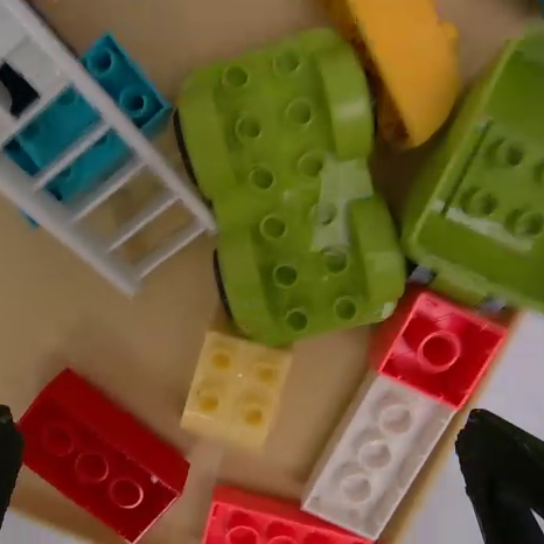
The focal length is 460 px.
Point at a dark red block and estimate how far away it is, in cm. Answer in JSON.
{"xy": [103, 457], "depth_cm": 17.2}
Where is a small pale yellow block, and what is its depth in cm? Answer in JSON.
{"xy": [237, 388], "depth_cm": 16.7}
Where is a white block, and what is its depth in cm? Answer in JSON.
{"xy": [362, 457], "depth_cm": 17.4}
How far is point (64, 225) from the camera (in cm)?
15.5
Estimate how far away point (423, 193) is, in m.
0.14
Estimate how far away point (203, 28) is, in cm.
16.4
